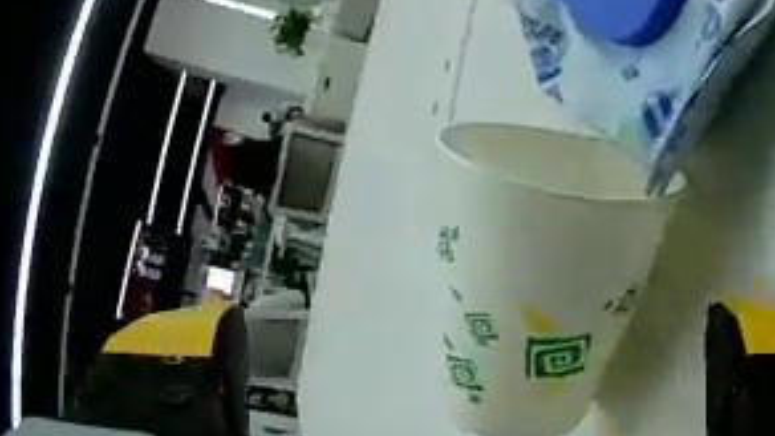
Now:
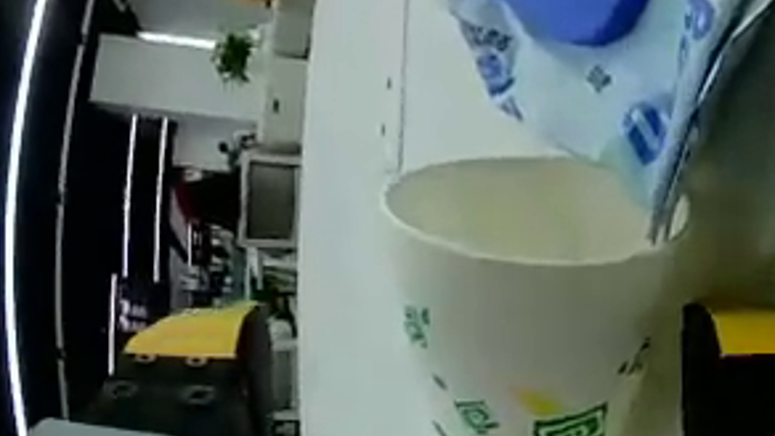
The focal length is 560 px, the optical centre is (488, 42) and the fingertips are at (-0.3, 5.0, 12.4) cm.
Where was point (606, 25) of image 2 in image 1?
[643, 28]
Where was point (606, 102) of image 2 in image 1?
[631, 90]
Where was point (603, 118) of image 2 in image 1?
[626, 102]
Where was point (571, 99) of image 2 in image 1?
[605, 87]
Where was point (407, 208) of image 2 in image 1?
[458, 144]
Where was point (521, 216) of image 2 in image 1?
[550, 165]
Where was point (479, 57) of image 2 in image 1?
[533, 48]
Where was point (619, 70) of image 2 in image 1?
[647, 65]
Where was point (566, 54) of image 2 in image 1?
[609, 51]
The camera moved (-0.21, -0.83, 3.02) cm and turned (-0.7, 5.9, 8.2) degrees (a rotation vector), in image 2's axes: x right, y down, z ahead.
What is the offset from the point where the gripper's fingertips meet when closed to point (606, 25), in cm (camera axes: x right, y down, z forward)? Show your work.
Same point in image 1: (643, 28)
Lens distortion: small
With the camera's turn undone = (643, 28) rotated by (0.7, -5.9, -8.2) degrees = (579, 4)
Disparity in x = 579 − 606 = -27 px
Pixels from centre = 579 − 488 = 91 px
Depth = (focal length × move right − pixels from centre × move ahead) ÷ disparity = (560 × (-0.21) − 91 × 3.02) ÷ (-27) = (-117.6 − 274.82) ÷ (-27) = -392.42 ÷ (-27) = 14.5 cm
Right of the camera = (x − centre x) × depth ÷ focal length = (606 − 488) × 14.5 ÷ 560 = 3.1 cm
Down from the camera = (y − centre y) × depth ÷ focal length = (25 − 42) × 14.5 ÷ 560 = -0.4 cm
From the fingertips = (right, down, depth) − fingertips = (3.1, -0.4, 14.5) − (-0.3, 5.0, 12.4) = (3.4, -5.4, 2.1) cm
Would closing now pinch that exact spot? no
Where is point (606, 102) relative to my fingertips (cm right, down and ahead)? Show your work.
Same point in image 1: (631, 90)
Lens distortion: small
With the camera's turn undone = (631, 90) rotated by (0.7, -5.9, -8.2) degrees = (576, 66)
Disparity in y = 66 − 102 = -36 px
Pixels from centre = 66 − 42 = 24 px
Depth = (focal length × move down − pixels from centre × move ahead) ÷ disparity = (560 × (-0.83) − 24 × 3.02) ÷ (-36) = (-464.8 − 72.48) ÷ (-36) = -537.28 ÷ (-36) = 14.9 cm
Right of the camera = (x − centre x) × depth ÷ focal length = (606 − 488) × 14.9 ÷ 560 = 3.1 cm
Down from the camera = (y − centre y) × depth ÷ focal length = (102 − 42) × 14.9 ÷ 560 = 1.6 cm
From the fingertips = (right, down, depth) − fingertips = (3.1, 1.6, 14.9) − (-0.3, 5.0, 12.4) = (3.4, -3.4, 2.5) cm
Would closing now pinch that exact spot? no
